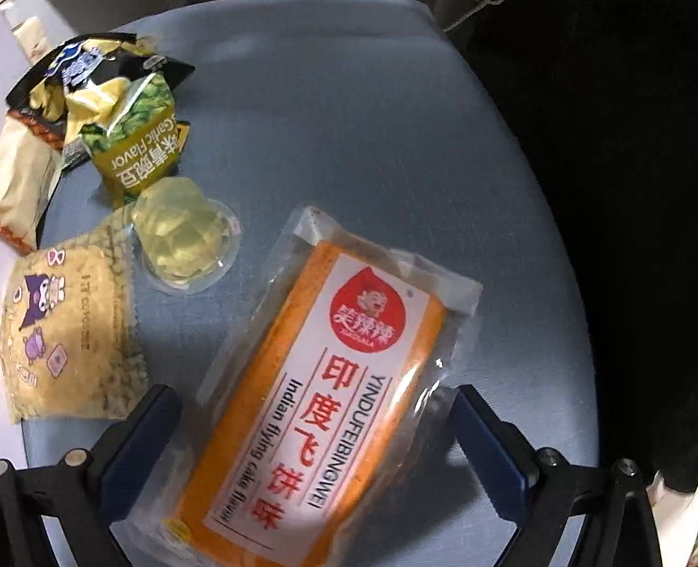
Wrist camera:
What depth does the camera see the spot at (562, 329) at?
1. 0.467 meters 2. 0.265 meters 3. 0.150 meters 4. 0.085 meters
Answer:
3.
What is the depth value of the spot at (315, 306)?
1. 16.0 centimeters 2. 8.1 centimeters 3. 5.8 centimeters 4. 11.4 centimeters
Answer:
4.
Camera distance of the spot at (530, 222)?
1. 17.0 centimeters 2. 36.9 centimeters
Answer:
1.
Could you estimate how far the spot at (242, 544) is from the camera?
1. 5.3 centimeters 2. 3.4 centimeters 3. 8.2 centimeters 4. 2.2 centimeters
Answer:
3.
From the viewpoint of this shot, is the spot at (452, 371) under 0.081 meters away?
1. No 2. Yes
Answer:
1.
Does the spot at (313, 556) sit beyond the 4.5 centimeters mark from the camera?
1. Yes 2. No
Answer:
1.
